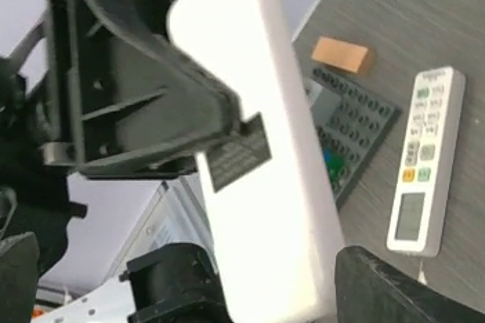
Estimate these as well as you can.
the white remote how wide
Give it in cm. 3.5
Can u tell how long the white remote is
Give it in cm. 15.1
Compute the depth of the white remote in camera coordinates. Give it in cm. 46.6
